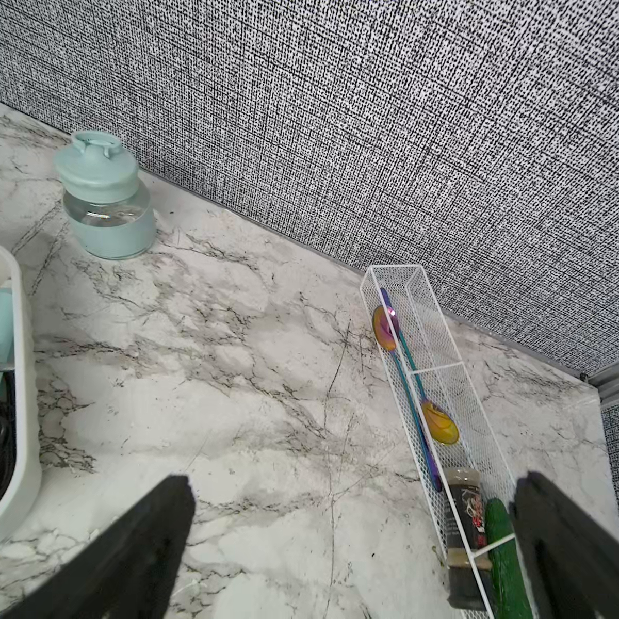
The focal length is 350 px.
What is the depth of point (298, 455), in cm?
35.5
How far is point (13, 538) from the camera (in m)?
0.263
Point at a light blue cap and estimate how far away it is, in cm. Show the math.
Location: (96, 166)
Opposite edges: (96, 130), (96, 203)
Size in pixels = 203 - 130 = 73 px
Physical size ≈ 7.3 cm
Distance = focal length * physical size / size in pixels = 350 * 7.3 / 73 = 35.0 cm
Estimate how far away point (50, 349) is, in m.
0.338
